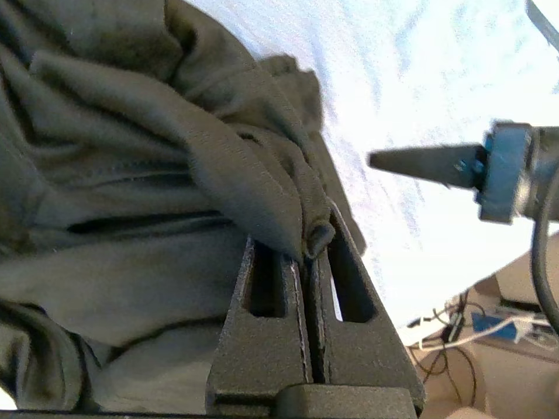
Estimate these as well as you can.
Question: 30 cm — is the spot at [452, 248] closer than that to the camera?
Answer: Nope.

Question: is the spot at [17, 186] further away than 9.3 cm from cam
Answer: Yep.

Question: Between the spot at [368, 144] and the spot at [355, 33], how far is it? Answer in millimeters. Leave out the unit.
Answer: 118

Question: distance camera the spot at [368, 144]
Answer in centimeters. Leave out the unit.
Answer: 42.1

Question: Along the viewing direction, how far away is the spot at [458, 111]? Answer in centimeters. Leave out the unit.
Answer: 47.6

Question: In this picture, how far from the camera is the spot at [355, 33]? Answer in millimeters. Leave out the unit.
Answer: 404

